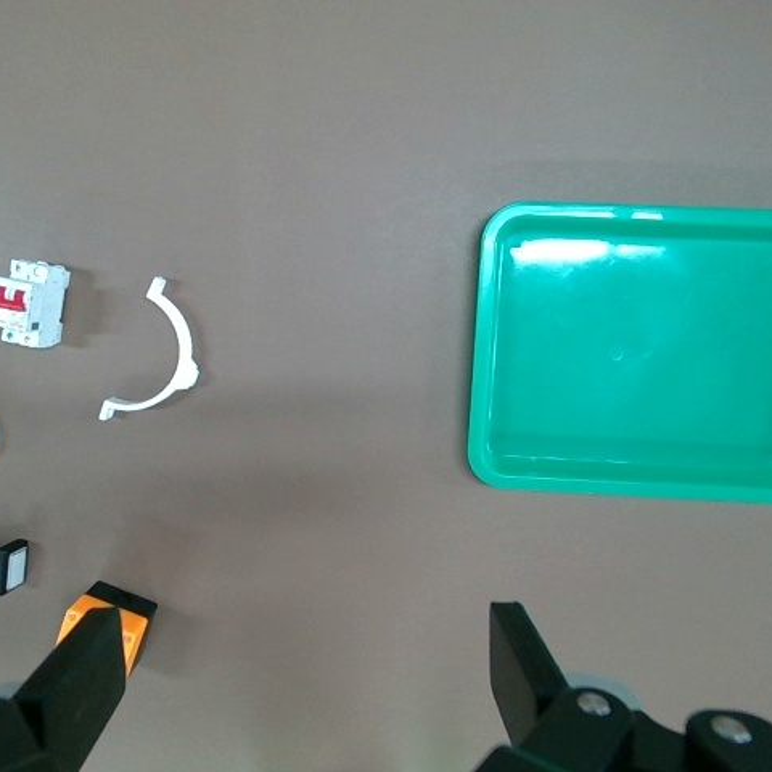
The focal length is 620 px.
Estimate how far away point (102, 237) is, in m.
0.61
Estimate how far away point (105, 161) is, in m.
0.60
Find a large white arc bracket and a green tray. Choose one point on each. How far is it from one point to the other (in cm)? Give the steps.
Large white arc bracket: at (185, 377), depth ≈ 60.3 cm
Green tray: at (663, 346), depth ≈ 58.4 cm
Gap across the image ≈ 45.5 cm
Depth gap = 60.3 − 58.4 = 1.9 cm
Total distance = √(gap across the image² + depth gap²) = √(45.5² + 1.9²) = 45.5 cm
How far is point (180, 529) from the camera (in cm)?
64.4
